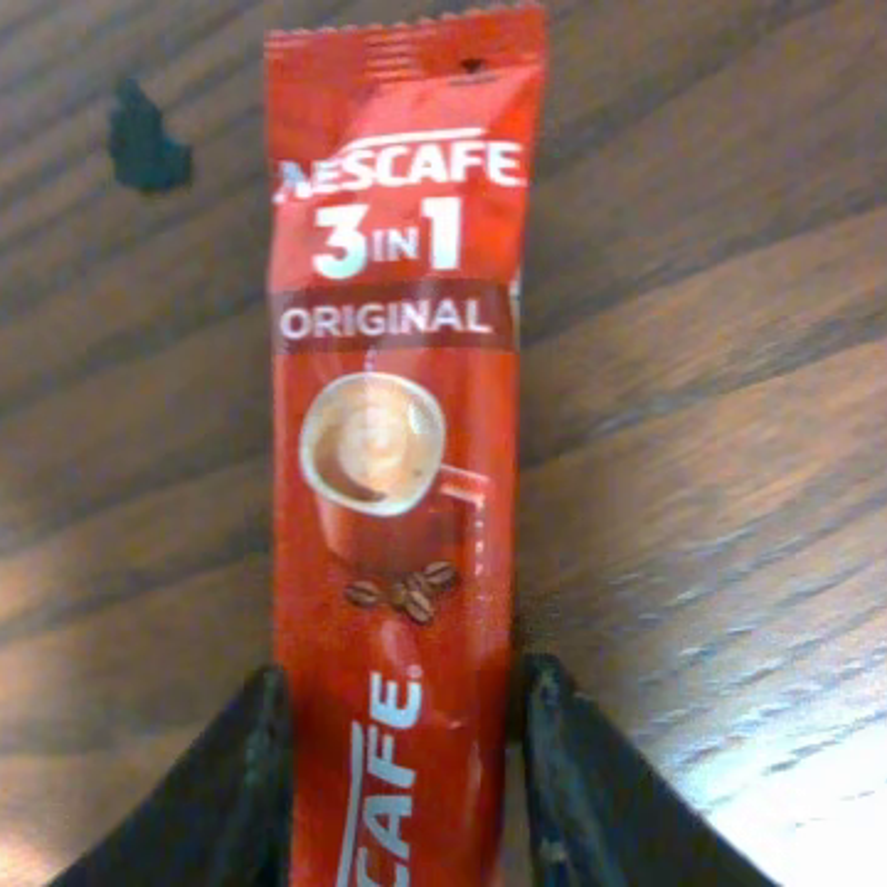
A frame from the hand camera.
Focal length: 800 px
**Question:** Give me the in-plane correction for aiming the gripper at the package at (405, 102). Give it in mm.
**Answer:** Right by 1 millimeter; up by 69 millimeters.

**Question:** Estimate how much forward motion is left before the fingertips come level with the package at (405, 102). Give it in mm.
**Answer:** Around 19 millimeters.

